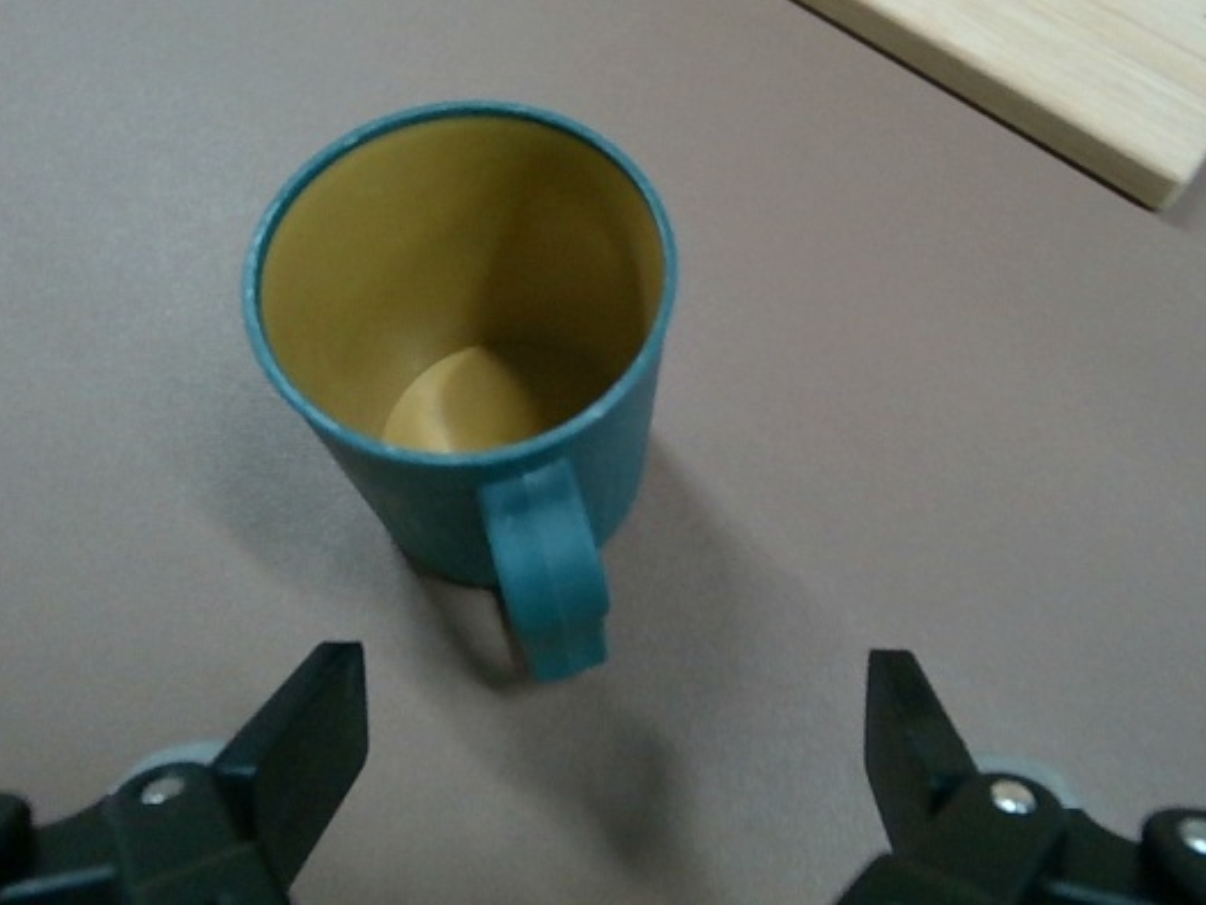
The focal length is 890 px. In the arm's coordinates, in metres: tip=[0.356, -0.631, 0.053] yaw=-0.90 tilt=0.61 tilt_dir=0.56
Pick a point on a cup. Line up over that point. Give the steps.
Cup: at (460, 263)
Going straight down, the gripper lands at: (614, 741)
Gap right in the picture ≈ -0.042 m
Gap up in the picture ≈ 0.109 m
Picture right, in the arm's axes = (cos(yaw), sin(yaw)) = (cos(-0.90), sin(-0.90)) = (0.622, -0.783)
Picture up, in the arm's axes = (-sin(yaw), cos(yaw)) = (0.783, 0.622)
Move = gap right × picture right + gap up × picture up = -0.042 × (0.622, -0.783) + 0.109 × (0.783, 0.622) = (0.059, 0.101) m
Goal = tip + move = (0.356, -0.631) + (0.059, 0.101) = (0.415, -0.530) m
Distance to move = √(0.059² + 0.101²) = 0.117 m
Lined up before the move (within 0.02 m)? 0.117 ≥ 0.02, so no
